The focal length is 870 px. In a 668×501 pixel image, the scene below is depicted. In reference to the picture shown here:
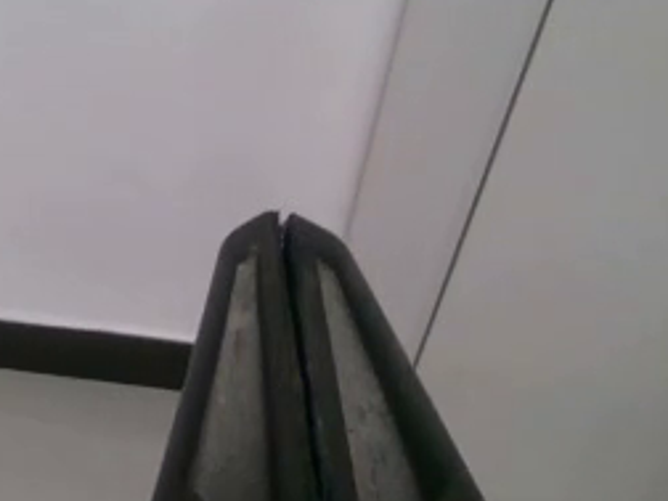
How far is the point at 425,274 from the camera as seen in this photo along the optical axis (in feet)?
1.541

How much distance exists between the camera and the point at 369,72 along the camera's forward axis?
0.628 m

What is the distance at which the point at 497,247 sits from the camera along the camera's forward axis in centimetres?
43.7

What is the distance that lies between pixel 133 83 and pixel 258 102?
0.298 feet

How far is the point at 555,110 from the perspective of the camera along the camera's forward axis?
39.4 centimetres

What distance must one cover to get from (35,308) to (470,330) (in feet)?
1.357

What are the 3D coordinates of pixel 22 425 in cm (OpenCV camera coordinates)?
(-26.7, 14.9, 70.9)

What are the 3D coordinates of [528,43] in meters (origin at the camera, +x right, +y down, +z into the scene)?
(0.078, -0.085, 0.376)

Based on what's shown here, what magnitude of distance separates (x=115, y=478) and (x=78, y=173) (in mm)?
253

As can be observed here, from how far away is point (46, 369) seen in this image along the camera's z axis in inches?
29.48

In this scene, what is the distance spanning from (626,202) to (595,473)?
211 millimetres

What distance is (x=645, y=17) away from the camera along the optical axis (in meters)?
0.374

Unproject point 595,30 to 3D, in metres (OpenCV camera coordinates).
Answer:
(0.103, -0.089, 0.374)

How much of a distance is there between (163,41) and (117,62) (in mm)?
36

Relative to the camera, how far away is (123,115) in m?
0.628

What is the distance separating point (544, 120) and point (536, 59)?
1.20 inches

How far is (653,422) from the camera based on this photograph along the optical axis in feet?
1.763

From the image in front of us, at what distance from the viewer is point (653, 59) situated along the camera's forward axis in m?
0.387

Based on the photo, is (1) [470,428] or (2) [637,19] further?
(1) [470,428]
